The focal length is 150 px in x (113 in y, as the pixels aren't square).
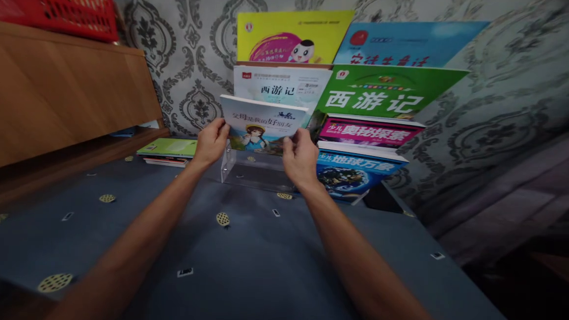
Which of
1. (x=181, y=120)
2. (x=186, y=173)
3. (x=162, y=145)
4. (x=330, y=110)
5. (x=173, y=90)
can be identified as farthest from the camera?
(x=181, y=120)

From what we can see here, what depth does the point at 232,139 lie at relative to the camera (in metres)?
0.36

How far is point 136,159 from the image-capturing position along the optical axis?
43.7 cm

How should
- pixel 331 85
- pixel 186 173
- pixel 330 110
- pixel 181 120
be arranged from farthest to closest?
1. pixel 181 120
2. pixel 330 110
3. pixel 331 85
4. pixel 186 173

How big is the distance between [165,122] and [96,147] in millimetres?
317

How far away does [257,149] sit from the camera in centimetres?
39.3

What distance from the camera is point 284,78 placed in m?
0.28

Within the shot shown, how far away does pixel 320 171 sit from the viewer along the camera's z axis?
0.38m

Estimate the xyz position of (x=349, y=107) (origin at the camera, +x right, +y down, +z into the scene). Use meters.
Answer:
(0.118, -0.135, 0.336)

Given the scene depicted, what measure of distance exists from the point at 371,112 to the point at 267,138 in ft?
0.68

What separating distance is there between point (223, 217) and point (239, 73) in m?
0.39

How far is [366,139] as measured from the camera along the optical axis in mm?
353

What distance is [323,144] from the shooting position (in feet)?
1.13

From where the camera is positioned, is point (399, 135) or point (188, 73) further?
point (188, 73)

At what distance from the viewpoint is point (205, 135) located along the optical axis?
260mm

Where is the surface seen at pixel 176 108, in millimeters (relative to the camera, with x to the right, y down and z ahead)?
(-481, -312, 594)

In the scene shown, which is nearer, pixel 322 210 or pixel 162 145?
pixel 322 210

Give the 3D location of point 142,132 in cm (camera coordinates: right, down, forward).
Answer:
(-65.2, -16.7, 57.2)

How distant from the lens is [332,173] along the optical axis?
385mm

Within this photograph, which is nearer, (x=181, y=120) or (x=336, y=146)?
(x=336, y=146)

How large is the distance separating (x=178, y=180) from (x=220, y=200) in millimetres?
163

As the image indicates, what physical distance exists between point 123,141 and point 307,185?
73.1 cm

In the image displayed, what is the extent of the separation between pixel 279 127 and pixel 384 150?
213 mm
